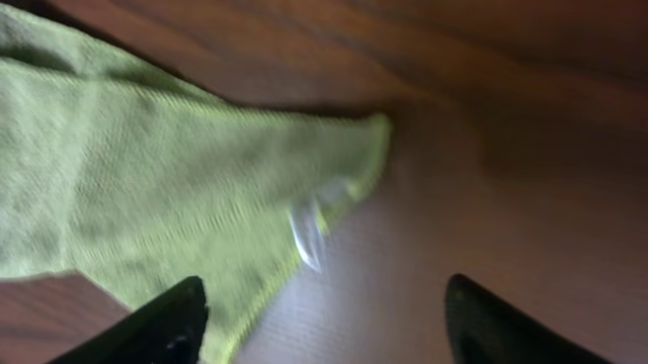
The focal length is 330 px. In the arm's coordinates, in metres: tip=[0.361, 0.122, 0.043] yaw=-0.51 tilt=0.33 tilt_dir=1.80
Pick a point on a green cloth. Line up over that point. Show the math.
Green cloth: pixel (156, 175)
Where the gripper would land: (349, 235)
Offset right in the image ≈ -0.099 m
Offset up in the image ≈ 0.023 m
Image right, in the arm's axes = (cos(yaw), sin(yaw)) = (cos(-0.51), sin(-0.51)) = (0.873, -0.488)
Image up, in the arm's axes = (-sin(yaw), cos(yaw)) = (0.488, 0.873)
Move = offset right × image right + offset up × image up = -0.099 × (0.873, -0.488) + 0.023 × (0.488, 0.873) = (-0.075, 0.068) m
Target = tip + move = (0.361, 0.122) + (-0.075, 0.068) = (0.286, 0.190) m
Length of the move = √((-0.075)² + 0.068²) = 0.101 m
Already lined up (within 0.02 m)? 0.101 ≥ 0.02, so no
